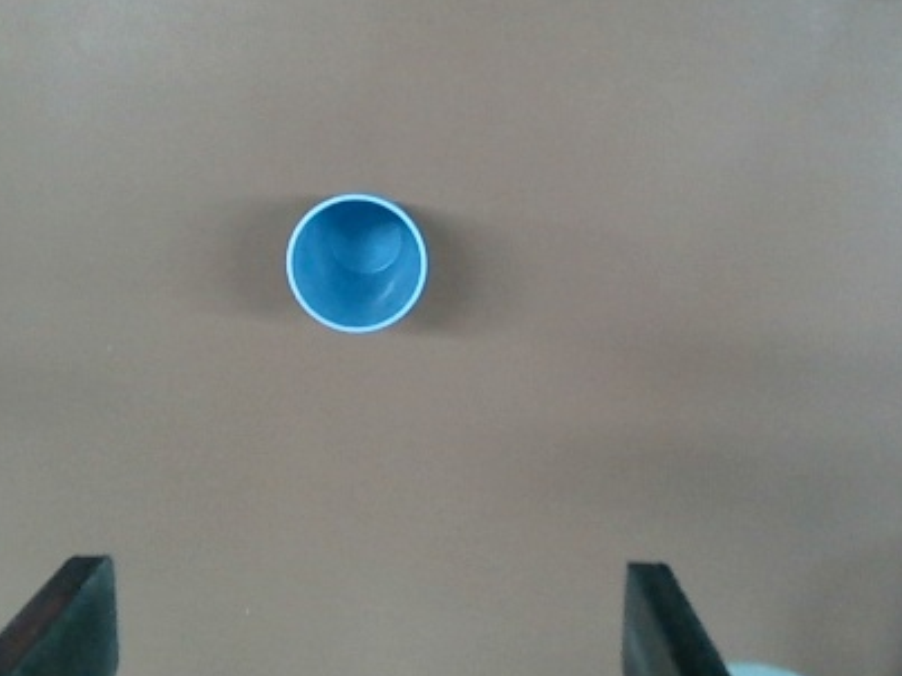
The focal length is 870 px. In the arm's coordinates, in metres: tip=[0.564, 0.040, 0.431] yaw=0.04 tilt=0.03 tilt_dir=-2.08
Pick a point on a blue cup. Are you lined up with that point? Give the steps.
Blue cup: at (356, 263)
Spot straight below the gripper: (420, 287)
Error right in the image ≈ -0.046 m
Error up in the image ≈ 0.001 m
Image right, in the arm's axes = (cos(yaw), sin(yaw)) = (cos(0.04), sin(0.04)) = (0.999, 0.040)
Image up, in the arm's axes = (-sin(yaw), cos(yaw)) = (-0.040, 0.999)
Move = error right × image right + error up × image up = -0.046 × (0.999, 0.040) + 0.001 × (-0.040, 0.999) = (-0.046, -0.001) m
Target = tip + move = (0.564, 0.040) + (-0.046, -0.001) = (0.518, 0.039) m
Distance to move = √((-0.046)² + (-0.001)²) = 0.046 m
Lined up (within 0.02 m)? 0.046 ≥ 0.02, so no
